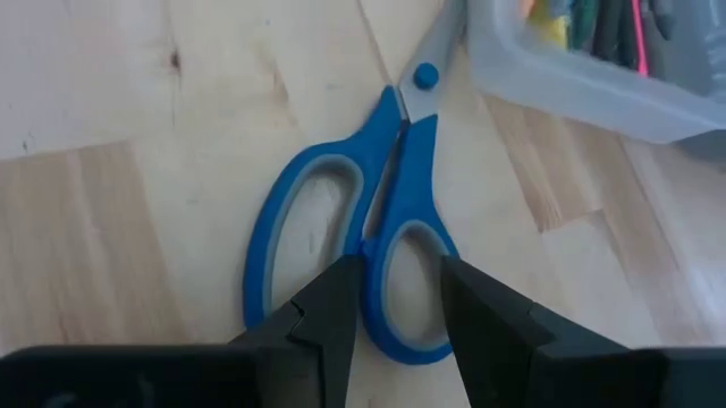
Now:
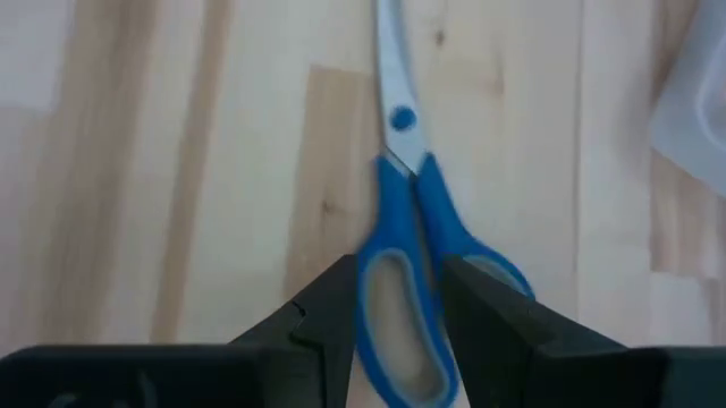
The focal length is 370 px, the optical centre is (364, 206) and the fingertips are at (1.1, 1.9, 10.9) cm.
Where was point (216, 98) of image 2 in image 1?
out of view
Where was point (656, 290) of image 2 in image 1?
[553, 248]
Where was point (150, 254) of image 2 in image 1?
out of view
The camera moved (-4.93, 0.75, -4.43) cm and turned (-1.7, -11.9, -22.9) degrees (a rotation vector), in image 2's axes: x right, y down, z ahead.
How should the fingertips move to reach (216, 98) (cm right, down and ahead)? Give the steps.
Match in image 1: out of view, so can't triangulate
Estimated depth ≈ 14.3 cm
Right of the camera = (x − centre x) × depth / focal length = (216 − 364) × 14.3 / 370 = -5.7 cm
Down from the camera = (y − centre y) × depth / focal length = (98 − 206) × 14.3 / 370 = -4.2 cm
Offset = (right, down, depth) − fingertips = (-5.7, -4.2, 14.3) − (1.1, 1.9, 10.9) = (-6.8, -6.1, 3.4) cm
If I closed now, would that point be between the fingertips? no
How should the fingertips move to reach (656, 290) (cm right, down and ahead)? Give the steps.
Match in image 1: (553, 248)
Lens distortion: small
Corrected for the turn = (553, 248) rotated by (1.7, 11.9, 22.9) degrees = (624, 338)
Disparity in y = 338 − 290 = 48 px
Pixels from centre = 338 − 206 = 132 px
Depth = (focal length × move down − pixels from centre × move ahead) / disparity = (370 × 0.75 − 132 × (-4.43)) / 48 = (277.5 − (-584.76)) / 48 = 862.26 / 48 = 18.0 cm
Right of the camera ≈ 14.4 cm
Down from the camera ≈ 4.2 cm
Offset = (right, down, depth) − fingertips = (14.4, 4.2, 18.0) − (1.1, 1.9, 10.9) = (13.3, 2.3, 7.1) cm
If I closed now, would that point be between the fingertips? no
